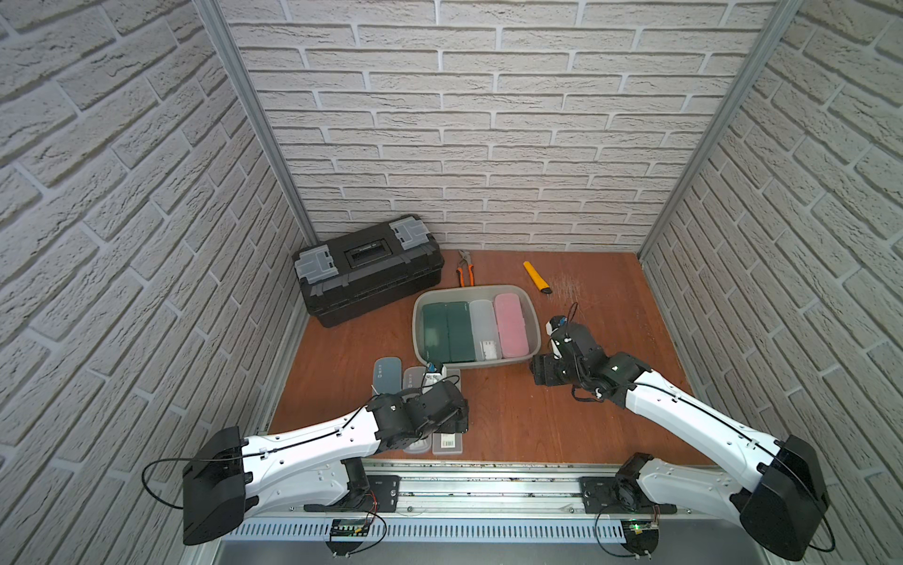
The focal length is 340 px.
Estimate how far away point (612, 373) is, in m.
0.567
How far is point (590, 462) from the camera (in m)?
0.808
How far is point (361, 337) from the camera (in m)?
1.018
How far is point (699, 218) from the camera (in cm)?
98.5
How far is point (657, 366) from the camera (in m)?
0.959
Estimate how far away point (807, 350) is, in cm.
66.8
